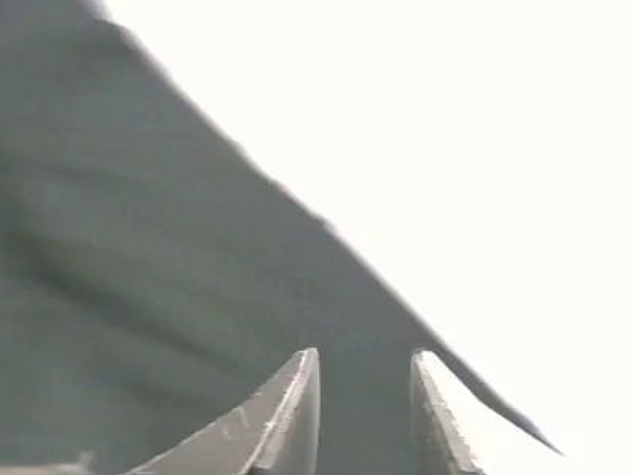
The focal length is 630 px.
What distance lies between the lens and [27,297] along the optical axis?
28.1 centimetres

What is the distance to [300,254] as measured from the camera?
25.1cm

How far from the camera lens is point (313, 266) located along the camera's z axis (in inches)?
9.85

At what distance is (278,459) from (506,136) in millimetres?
179

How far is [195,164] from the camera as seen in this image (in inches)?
10.25

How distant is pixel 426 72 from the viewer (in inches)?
9.37

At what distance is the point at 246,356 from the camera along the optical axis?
0.845ft

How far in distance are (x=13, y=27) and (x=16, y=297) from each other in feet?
0.370

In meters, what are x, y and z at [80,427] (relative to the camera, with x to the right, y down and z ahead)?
(-0.103, 0.083, 0.275)

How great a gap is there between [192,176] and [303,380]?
15.8cm

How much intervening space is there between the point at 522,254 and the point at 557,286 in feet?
0.058

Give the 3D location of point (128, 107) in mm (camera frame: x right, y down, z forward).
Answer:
(-76, -52, 267)

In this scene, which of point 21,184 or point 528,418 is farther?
point 21,184

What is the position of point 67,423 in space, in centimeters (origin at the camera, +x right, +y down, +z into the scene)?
(-10.8, 8.1, 27.7)

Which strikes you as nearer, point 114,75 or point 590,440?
point 590,440

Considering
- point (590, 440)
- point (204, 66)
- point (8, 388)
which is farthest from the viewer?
point (8, 388)

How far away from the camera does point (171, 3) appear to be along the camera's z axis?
0.261 metres

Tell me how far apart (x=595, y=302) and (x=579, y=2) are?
0.109 metres

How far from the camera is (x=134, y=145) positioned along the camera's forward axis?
266 millimetres

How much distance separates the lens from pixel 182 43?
0.260 metres

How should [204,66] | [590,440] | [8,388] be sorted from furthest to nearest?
[8,388]
[204,66]
[590,440]

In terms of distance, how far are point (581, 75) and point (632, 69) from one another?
0.018 m

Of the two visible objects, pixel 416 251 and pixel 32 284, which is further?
pixel 32 284
